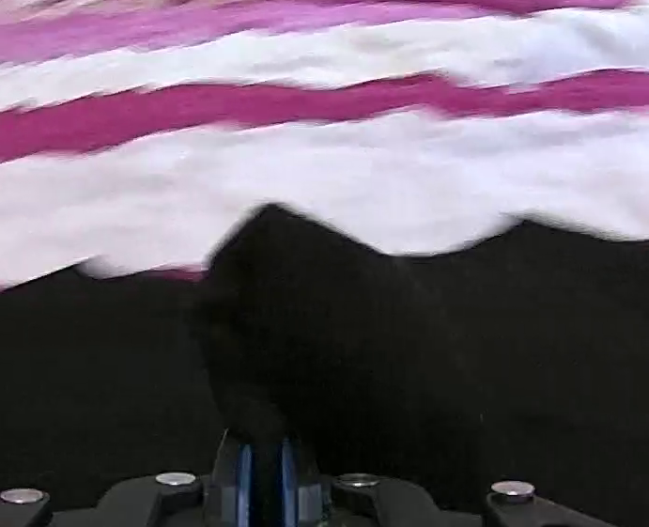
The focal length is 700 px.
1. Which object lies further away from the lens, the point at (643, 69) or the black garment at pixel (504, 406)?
The point at (643, 69).
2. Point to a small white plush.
Small white plush not visible.
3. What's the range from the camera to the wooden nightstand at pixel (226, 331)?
No wooden nightstand visible.
